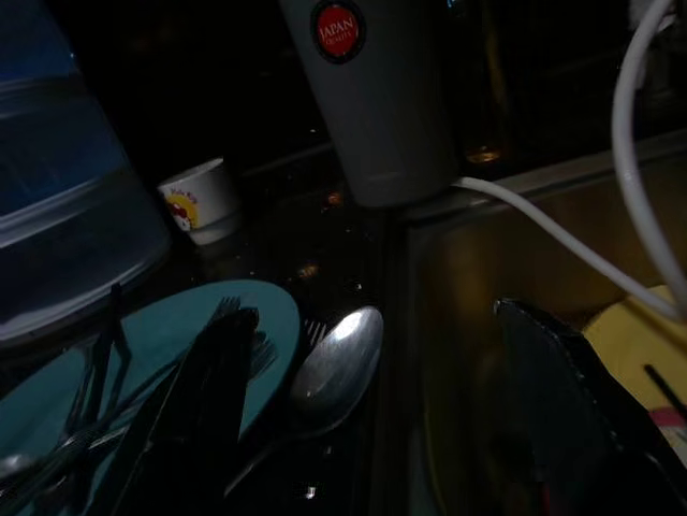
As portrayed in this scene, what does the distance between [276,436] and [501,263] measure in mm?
305

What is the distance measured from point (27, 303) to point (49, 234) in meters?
0.084

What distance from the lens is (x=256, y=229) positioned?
1.654ft

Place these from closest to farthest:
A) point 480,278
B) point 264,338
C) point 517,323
point 517,323 → point 264,338 → point 480,278

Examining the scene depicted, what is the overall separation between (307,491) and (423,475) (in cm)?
5.3

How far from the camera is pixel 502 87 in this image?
415mm

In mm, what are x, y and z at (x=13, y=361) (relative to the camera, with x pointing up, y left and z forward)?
(-101, 301, 395)

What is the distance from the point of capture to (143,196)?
50.9 cm

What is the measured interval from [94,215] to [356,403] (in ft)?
1.260

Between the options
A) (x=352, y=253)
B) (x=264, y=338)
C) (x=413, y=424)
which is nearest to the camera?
(x=413, y=424)

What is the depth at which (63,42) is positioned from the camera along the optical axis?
1.552 ft

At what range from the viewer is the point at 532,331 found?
0.091 meters

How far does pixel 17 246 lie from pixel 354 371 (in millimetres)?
391

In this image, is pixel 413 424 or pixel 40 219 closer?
pixel 413 424

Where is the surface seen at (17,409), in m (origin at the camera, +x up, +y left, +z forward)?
(-0.099, 0.205, 0.272)

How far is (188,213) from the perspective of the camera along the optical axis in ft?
1.637

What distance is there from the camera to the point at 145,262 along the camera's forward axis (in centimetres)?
48.0

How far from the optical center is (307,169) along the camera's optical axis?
21.48 inches

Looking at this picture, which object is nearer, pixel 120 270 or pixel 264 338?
pixel 264 338

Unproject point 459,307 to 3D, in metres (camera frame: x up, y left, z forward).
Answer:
(-0.053, -0.112, 0.411)

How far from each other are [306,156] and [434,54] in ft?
0.707

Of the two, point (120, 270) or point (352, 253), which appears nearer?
point (352, 253)

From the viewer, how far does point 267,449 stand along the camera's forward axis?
0.586ft
